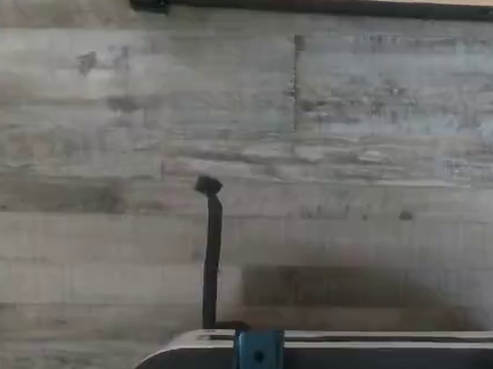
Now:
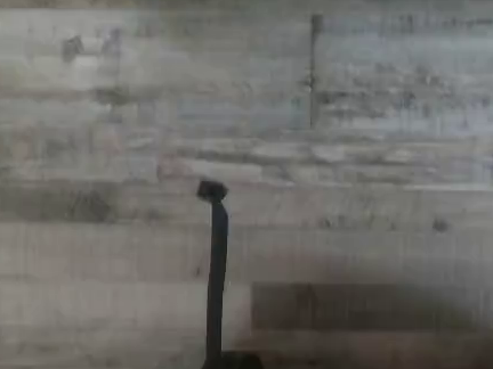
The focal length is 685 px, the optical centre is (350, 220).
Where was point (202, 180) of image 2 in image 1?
[200, 176]
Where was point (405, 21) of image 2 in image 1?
[375, 41]
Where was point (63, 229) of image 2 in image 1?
[77, 219]
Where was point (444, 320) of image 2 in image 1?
[409, 298]
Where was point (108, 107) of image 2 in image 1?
[118, 113]
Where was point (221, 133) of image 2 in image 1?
[217, 136]
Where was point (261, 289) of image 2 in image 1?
[251, 271]
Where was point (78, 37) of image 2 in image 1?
[92, 53]
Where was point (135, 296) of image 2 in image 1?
[140, 277]
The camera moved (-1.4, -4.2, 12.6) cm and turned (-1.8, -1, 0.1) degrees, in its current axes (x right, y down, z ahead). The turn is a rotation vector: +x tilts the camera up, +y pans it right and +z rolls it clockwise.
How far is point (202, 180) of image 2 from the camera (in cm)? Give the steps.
Match in image 1: (200, 176)
Lens distortion: small
Corrected for the turn = (200, 176) rotated by (1.8, 1, -0.1) degrees = (212, 155)
Parallax in y = 155 - 180 = -25 px
Pixels from centre = 155 - 220 = -65 px
Depth = (focal length × move down - pixels from centre × move ahead) / parallax = (685 × (-4.2) - (-65) × 12.6) / (-25) = (-2877 - (-819)) / (-25) = -2058 / (-25) = 82.3 cm
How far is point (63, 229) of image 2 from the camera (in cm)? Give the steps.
Match in image 1: (77, 219)
Lens distortion: small
Corrected for the turn = (77, 219) rotated by (1.8, 1, -0.1) degrees = (91, 198)
Parallax in y = 198 - 229 = -31 px
Pixels from centre = 198 - 220 = -22 px
Depth = (focal length × move down - pixels from centre × move ahead) / parallax = (685 × (-4.2) - (-22) × 12.6) / (-31) = (-2877 - (-277.2)) / (-31) = -2599.8 / (-31) = 83.9 cm
